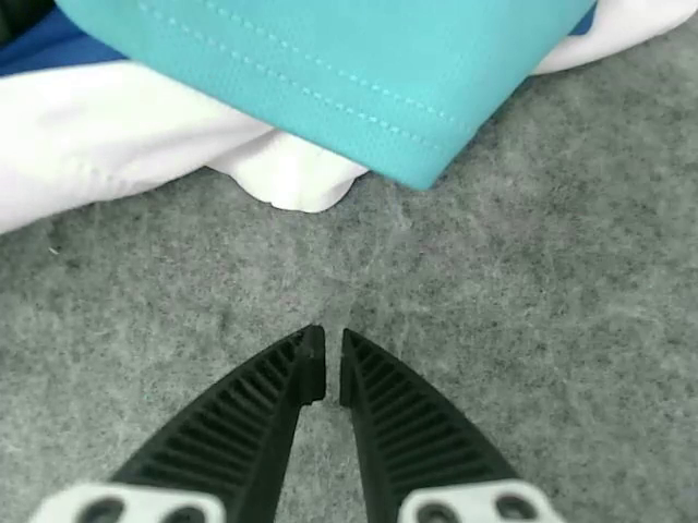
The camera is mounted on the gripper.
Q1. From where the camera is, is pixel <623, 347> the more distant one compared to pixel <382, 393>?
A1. Yes.

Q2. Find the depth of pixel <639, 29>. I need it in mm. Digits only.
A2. 129

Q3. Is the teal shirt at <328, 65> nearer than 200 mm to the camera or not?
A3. Yes.

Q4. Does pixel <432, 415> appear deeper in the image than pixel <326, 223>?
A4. No.

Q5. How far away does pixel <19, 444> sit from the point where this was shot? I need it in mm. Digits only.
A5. 138

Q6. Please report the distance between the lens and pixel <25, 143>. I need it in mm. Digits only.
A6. 93

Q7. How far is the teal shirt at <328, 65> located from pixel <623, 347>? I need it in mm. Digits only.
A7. 108

